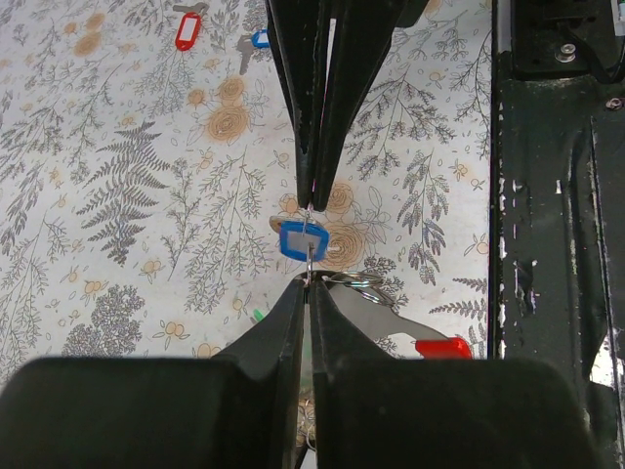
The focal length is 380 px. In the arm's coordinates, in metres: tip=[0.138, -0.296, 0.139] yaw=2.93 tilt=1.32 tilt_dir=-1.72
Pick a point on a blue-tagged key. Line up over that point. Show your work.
Blue-tagged key: pixel (298, 234)
Spot straight below the gripper: (353, 341)
Gap right in the picture ≈ -0.001 m
Gap up in the picture ≈ 0.020 m
Picture right, in the arm's axes = (cos(yaw), sin(yaw)) = (cos(2.93), sin(2.93)) = (-0.978, 0.210)
Picture up, in the arm's axes = (-sin(yaw), cos(yaw)) = (-0.210, -0.978)
Move = gap right × picture right + gap up × picture up = -0.001 × (-0.978, 0.210) + 0.020 × (-0.210, -0.978) = (-0.003, -0.020) m
Goal = tip + move = (0.138, -0.296) + (-0.003, -0.020) = (0.135, -0.316) m
Length of the move = √((-0.003)² + (-0.020)²) = 0.02022 m
Lined up to begin with (within 0.02 m)? 0.02022 ≥ 0.02, so no
